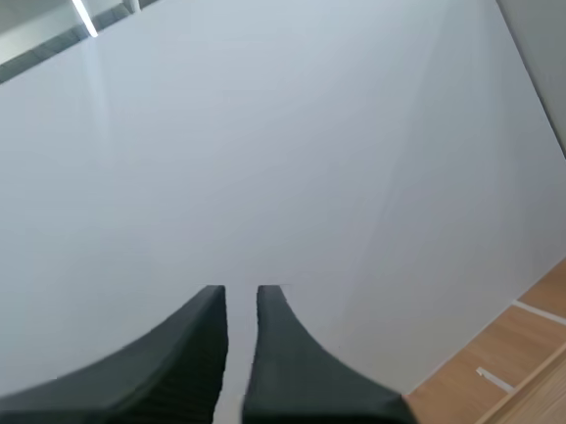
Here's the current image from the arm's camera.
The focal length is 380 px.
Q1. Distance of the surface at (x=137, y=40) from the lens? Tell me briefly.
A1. The estimated depth of the surface at (x=137, y=40) from the camera is 19.7 in.

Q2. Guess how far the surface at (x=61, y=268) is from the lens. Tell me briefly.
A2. The surface at (x=61, y=268) appears at a camera distance of 20.0 in.

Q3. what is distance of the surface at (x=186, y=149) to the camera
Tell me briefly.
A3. The surface at (x=186, y=149) sits 21.2 in from the camera.

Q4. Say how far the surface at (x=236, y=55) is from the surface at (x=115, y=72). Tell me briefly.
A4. The surface at (x=236, y=55) and the surface at (x=115, y=72) are 6.6 in apart.

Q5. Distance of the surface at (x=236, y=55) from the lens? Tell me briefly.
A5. The distance from the camera to the surface at (x=236, y=55) is 21.4 in.

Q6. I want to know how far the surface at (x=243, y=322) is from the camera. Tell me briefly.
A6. Measured from the camera, the surface at (x=243, y=322) is 23.5 in away.

